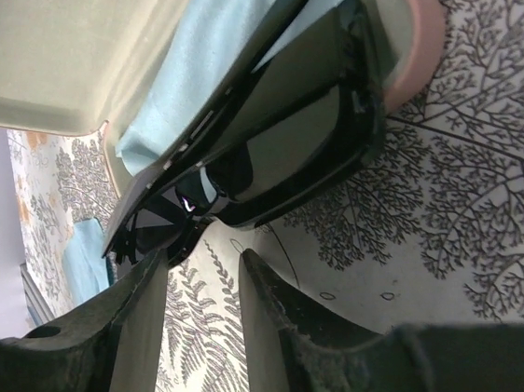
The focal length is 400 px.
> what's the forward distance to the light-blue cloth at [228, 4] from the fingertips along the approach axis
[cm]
3.7 centimetres
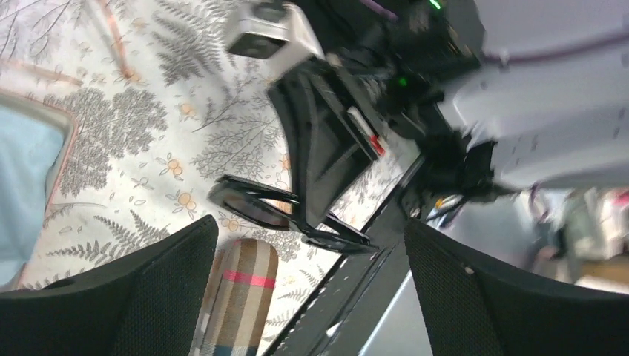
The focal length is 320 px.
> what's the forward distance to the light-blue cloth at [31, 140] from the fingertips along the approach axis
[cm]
10.2 centimetres
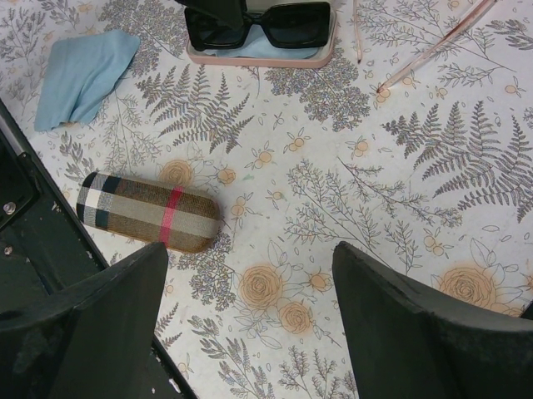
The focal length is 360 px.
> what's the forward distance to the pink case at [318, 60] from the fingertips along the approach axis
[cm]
27.3 centimetres
